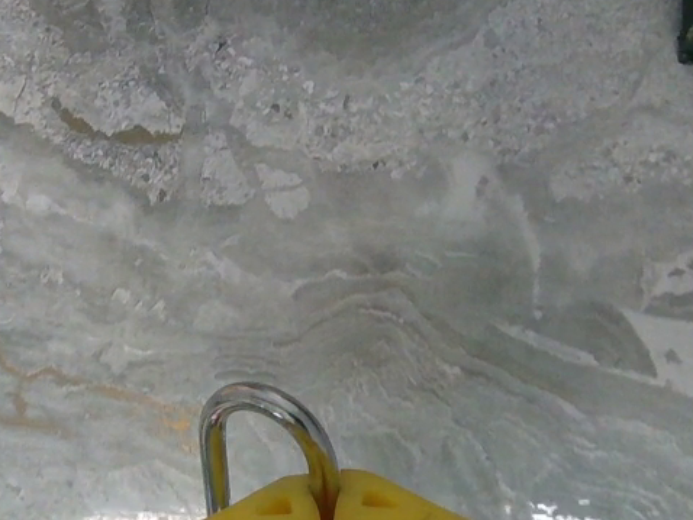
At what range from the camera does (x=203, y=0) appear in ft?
0.498

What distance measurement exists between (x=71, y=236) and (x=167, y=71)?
0.176ft

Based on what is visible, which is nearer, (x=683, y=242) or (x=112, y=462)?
(x=683, y=242)

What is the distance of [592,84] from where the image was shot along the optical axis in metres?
0.139

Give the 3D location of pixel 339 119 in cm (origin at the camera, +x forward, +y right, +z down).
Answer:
(14.7, -0.2, -3.6)

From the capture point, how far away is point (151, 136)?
0.506 feet

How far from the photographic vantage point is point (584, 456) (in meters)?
0.140

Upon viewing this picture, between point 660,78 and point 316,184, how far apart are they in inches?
3.33

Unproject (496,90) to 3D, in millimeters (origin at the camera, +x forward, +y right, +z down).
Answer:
(142, 36, -41)

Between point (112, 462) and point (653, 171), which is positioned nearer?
point (653, 171)

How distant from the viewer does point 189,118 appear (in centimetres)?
15.3

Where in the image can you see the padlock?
[212,458]

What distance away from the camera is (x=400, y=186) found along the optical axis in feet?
0.476

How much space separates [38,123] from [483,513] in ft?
0.532

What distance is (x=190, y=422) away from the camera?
15.4 cm

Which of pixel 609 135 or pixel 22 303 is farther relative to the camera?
pixel 22 303

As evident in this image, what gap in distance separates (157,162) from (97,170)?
0.71 inches

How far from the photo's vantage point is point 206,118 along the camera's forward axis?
0.152 m
